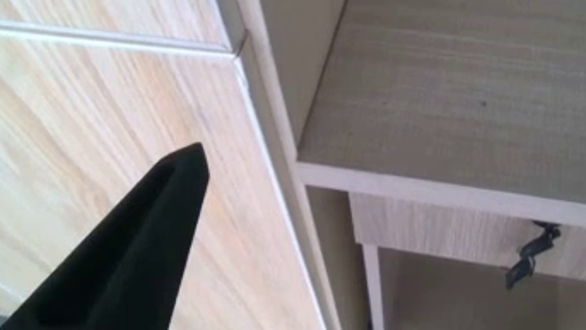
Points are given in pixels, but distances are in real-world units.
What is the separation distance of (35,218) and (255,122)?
0.324 meters

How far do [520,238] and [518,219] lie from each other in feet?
0.100

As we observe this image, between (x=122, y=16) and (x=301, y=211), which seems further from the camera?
(x=301, y=211)

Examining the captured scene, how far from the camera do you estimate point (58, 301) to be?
91mm

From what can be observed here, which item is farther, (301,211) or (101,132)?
(301,211)

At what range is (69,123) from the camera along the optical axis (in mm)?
393

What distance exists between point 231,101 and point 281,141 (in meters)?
0.063

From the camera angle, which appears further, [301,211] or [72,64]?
[301,211]

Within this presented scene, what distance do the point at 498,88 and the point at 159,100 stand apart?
0.774 feet

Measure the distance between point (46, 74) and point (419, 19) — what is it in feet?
0.889

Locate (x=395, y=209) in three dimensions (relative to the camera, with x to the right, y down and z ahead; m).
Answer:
(0.082, 0.035, 0.436)

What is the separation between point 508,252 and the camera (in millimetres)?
444

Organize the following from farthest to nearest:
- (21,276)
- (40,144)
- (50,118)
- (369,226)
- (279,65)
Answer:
(21,276) → (369,226) → (40,144) → (50,118) → (279,65)

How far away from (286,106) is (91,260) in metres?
0.260

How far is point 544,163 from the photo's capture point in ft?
1.181

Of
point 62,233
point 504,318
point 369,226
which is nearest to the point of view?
point 369,226

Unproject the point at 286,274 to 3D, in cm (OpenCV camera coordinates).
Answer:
(-0.4, 10.5, 54.2)

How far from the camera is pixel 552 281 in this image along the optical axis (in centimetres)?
91.5

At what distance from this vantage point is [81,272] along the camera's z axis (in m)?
0.096

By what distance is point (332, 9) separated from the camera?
1.410ft

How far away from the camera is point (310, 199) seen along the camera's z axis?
1.436 ft

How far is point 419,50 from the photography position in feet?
1.410

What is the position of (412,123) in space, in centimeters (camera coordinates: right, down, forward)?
(8.6, -2.9, 39.3)
